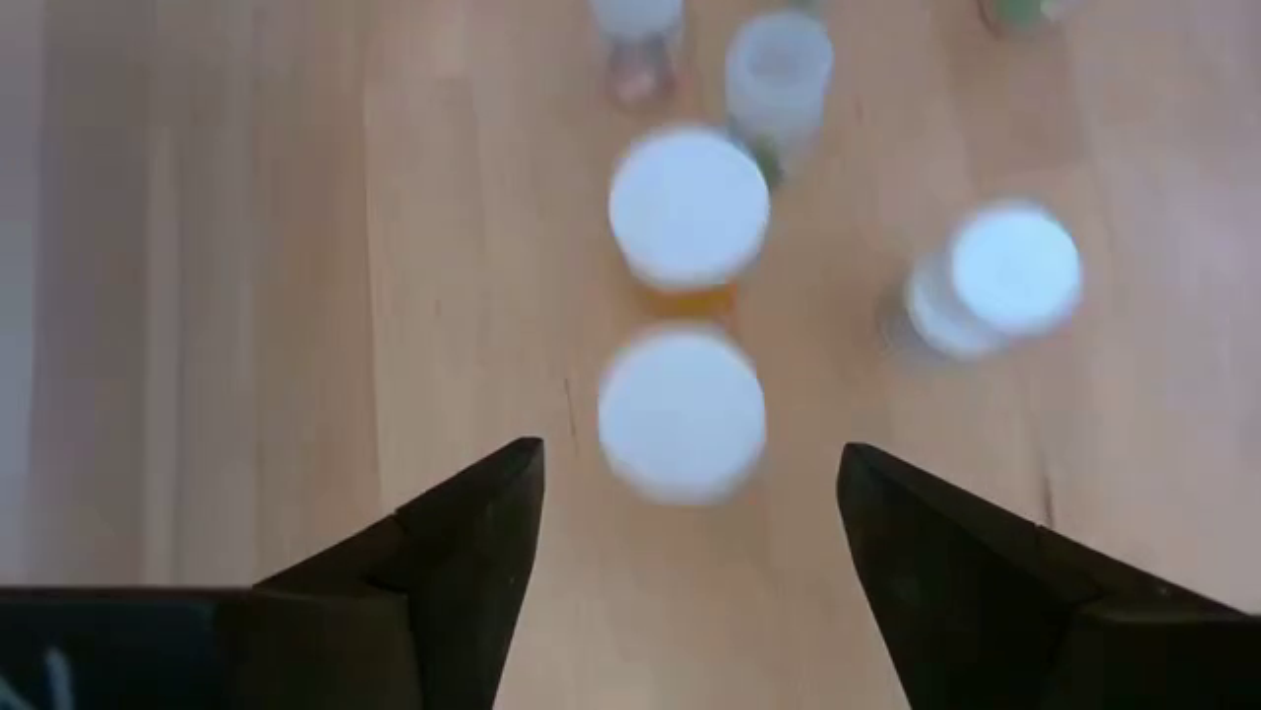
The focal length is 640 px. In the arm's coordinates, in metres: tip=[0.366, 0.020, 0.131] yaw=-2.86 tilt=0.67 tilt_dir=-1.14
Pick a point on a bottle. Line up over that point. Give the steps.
Bottle: pixel (684, 411)
Spot straight below the gripper: (706, 523)
Error right in the image ~ -0.004 m
Error up in the image ~ 0.026 m
Image right, in the arm's axes = (cos(yaw), sin(yaw)) = (cos(-2.86), sin(-2.86)) = (-0.961, -0.278)
Image up, in the arm's axes = (-sin(yaw), cos(yaw)) = (0.278, -0.961)
Move = error right * image right + error up * image up = -0.004 * (-0.961, -0.278) + 0.026 * (0.278, -0.961) = (0.011, -0.024) m
New position = tip + move = (0.366, 0.020) + (0.011, -0.024) = (0.377, -0.004) m
Distance to move = sqrt(0.011**2 + (-0.024)**2) = 0.026 m
Lined up already (within 0.02 m)? 0.026 >= 0.02, so no
